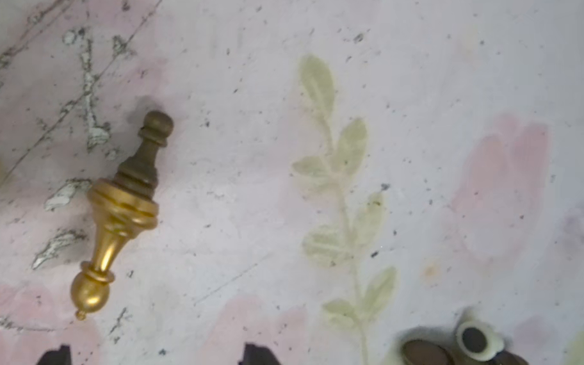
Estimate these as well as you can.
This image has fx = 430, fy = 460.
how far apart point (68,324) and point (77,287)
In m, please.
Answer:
0.025 m
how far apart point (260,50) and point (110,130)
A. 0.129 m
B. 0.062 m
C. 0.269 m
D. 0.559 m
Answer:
B
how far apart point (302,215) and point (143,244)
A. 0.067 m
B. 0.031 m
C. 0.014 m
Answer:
A
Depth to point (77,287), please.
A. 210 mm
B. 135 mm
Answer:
B
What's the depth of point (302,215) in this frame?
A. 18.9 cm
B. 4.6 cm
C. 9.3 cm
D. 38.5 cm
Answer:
A
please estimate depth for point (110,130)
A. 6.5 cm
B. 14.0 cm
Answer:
B
